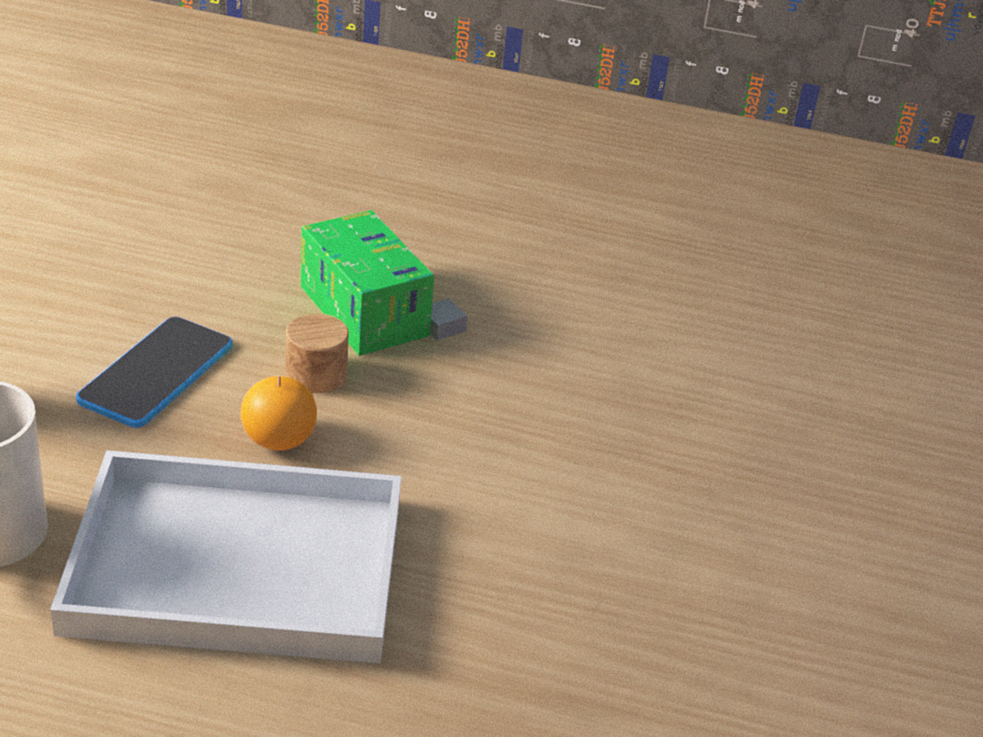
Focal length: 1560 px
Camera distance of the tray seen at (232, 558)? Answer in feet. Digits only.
3.8
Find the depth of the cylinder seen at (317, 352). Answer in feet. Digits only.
4.3
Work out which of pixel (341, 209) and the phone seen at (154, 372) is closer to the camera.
phone seen at (154, 372)
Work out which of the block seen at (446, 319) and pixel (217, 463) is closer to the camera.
pixel (217, 463)
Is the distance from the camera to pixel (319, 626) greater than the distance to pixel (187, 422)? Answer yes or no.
No
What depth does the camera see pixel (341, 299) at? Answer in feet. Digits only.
4.5
